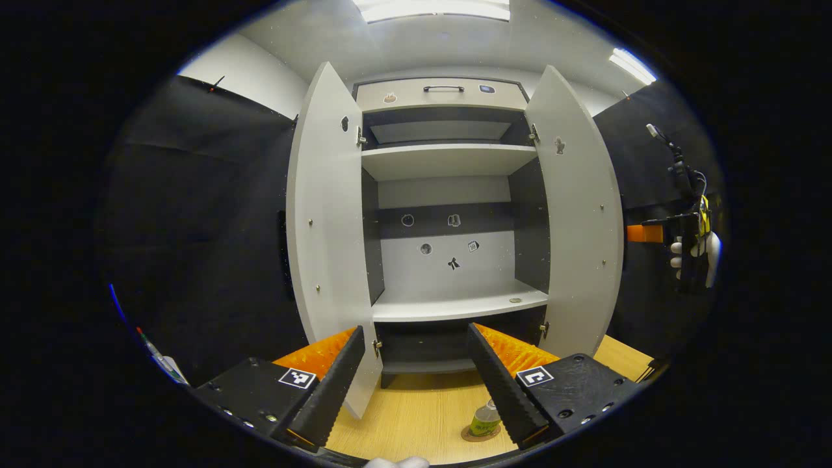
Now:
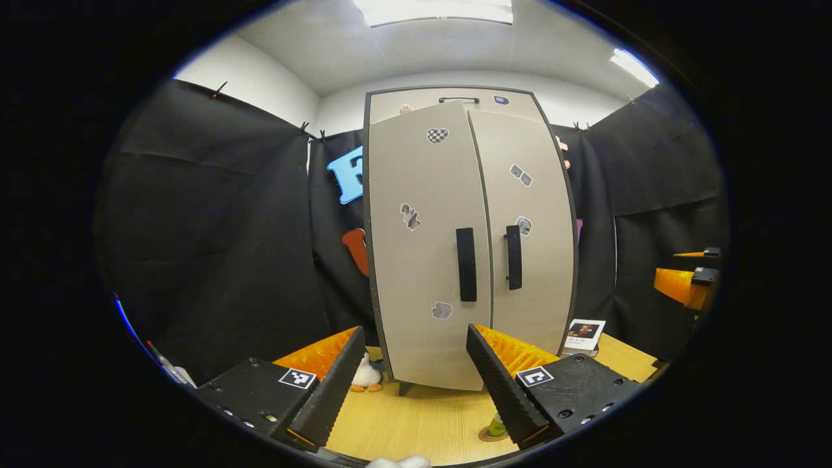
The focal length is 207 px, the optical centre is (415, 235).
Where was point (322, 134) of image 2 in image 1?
hidden
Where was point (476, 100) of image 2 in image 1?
[460, 89]
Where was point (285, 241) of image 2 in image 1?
[273, 229]
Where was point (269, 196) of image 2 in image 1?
[258, 184]
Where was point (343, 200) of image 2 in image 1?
hidden
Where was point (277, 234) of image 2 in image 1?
[265, 222]
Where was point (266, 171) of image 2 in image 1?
[256, 160]
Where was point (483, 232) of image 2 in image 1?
moved
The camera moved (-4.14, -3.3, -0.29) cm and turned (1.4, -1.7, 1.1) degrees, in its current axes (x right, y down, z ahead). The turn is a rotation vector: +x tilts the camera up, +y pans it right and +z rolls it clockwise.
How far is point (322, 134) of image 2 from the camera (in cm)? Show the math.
In image 1: hidden, so can't triangulate
Depth ≈ 109.1 cm
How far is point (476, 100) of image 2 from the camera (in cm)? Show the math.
In image 1: (460, 89)
Lens distortion: too large to triangulate
Depth ≈ 43.9 cm
